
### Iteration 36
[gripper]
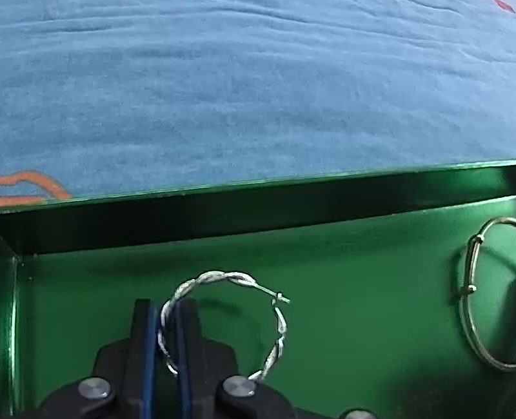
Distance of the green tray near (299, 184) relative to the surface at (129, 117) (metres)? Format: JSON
{"answer_m": 0.092}
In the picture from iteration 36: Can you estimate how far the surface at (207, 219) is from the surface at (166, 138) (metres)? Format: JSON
{"answer_m": 0.057}

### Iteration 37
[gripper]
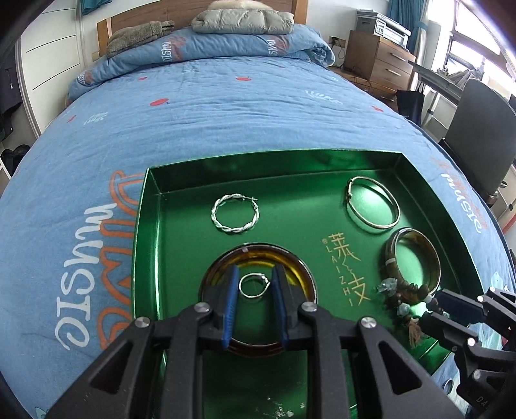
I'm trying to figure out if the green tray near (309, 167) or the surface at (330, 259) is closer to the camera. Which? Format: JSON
{"answer": "surface at (330, 259)"}
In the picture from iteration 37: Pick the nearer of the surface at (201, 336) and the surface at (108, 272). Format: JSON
{"answer": "surface at (201, 336)"}
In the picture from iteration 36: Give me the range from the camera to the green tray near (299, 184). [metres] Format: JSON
{"answer_m": 0.127}
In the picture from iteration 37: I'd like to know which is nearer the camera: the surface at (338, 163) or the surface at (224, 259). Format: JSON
{"answer": "surface at (224, 259)"}
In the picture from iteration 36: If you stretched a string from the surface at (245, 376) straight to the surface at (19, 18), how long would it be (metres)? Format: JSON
{"answer_m": 0.256}
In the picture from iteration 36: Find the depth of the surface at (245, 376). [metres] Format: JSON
{"answer_m": 0.122}
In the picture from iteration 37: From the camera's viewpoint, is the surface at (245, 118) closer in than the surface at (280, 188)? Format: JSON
{"answer": false}
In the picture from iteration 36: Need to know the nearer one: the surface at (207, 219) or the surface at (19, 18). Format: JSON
{"answer": "surface at (207, 219)"}
